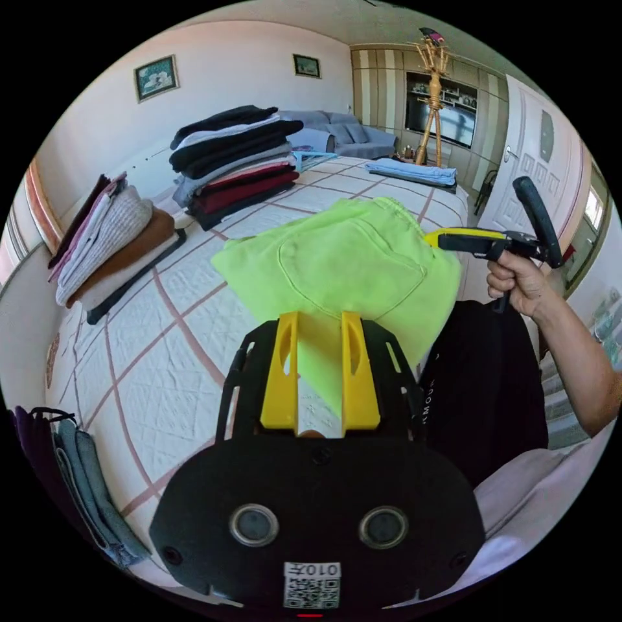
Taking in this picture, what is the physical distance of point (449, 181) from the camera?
60.1cm

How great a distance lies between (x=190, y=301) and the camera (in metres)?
0.34

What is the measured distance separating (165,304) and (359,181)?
0.88 m

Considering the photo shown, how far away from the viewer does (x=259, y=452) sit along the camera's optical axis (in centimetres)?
4.7

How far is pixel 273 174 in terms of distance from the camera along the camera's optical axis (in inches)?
21.81

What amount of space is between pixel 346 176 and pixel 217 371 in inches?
38.11

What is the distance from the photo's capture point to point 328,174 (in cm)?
76.5

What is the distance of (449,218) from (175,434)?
3.159ft

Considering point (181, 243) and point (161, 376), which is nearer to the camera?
point (161, 376)

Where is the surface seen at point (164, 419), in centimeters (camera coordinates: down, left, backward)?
(16.2, 23.5, -20.2)

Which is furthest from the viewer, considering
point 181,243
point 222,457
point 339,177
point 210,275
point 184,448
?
point 339,177

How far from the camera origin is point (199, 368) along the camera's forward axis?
253 mm

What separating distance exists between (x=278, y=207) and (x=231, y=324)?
47.6 centimetres

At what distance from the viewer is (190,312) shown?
320 millimetres

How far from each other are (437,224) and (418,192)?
0.29m

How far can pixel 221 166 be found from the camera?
1.322 ft

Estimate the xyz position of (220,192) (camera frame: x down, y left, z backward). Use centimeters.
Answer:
(-42.2, 31.3, -48.4)

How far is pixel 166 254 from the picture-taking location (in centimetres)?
46.1

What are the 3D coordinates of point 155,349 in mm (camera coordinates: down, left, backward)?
(64, 312, -276)

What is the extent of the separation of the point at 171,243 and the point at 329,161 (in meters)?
1.10

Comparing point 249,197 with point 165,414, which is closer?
point 165,414

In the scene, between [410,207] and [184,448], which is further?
[410,207]

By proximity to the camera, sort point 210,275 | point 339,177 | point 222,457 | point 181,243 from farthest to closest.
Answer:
1. point 339,177
2. point 181,243
3. point 210,275
4. point 222,457
